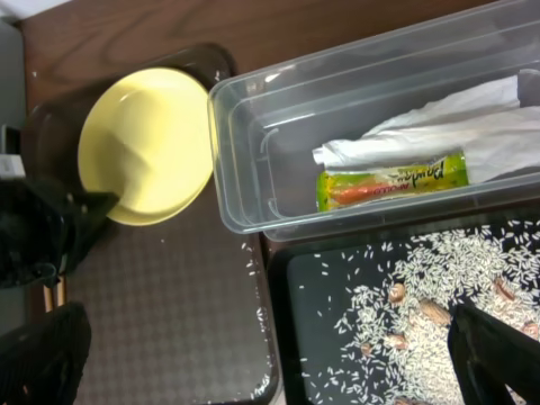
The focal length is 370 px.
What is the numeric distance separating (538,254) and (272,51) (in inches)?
13.08

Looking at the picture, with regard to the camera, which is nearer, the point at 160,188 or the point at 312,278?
the point at 312,278

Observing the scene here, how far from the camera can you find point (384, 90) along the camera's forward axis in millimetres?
368

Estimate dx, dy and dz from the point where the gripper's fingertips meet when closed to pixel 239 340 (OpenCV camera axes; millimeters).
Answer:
(-30, 108, 282)

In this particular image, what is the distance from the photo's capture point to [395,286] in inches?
13.66

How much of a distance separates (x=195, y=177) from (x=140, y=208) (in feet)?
0.256

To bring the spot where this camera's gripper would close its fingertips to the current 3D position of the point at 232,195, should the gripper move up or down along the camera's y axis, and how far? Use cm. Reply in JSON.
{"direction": "up", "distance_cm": 4.1}

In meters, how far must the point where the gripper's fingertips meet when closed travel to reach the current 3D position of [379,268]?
0.281

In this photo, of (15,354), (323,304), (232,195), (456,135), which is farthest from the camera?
(323,304)

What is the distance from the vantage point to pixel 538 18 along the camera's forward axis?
0.290 metres

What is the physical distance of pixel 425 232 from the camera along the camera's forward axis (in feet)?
1.139

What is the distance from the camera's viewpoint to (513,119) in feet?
1.051

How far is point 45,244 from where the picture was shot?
1.069ft

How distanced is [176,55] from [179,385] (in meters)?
0.380

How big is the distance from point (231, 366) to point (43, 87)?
0.444 metres

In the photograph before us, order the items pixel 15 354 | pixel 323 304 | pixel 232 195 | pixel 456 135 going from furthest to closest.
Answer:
1. pixel 323 304
2. pixel 456 135
3. pixel 232 195
4. pixel 15 354

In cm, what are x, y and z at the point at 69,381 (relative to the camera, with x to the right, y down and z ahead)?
(-4.8, 4.3, 8.6)

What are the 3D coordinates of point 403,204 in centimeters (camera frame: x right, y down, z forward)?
(11.1, 0.1, 30.6)

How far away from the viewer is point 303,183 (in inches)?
15.12

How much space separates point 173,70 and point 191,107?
1.96 inches

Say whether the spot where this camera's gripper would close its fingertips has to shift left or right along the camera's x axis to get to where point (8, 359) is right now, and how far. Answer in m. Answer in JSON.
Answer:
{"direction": "left", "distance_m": 0.046}

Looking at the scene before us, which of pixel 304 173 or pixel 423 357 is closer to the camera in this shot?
pixel 423 357

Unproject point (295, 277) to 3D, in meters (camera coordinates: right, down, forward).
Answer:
(0.026, 0.076, 0.373)

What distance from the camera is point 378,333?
34.5 centimetres

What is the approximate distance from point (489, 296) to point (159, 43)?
45.9 cm

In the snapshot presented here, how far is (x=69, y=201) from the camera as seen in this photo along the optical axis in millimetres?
351
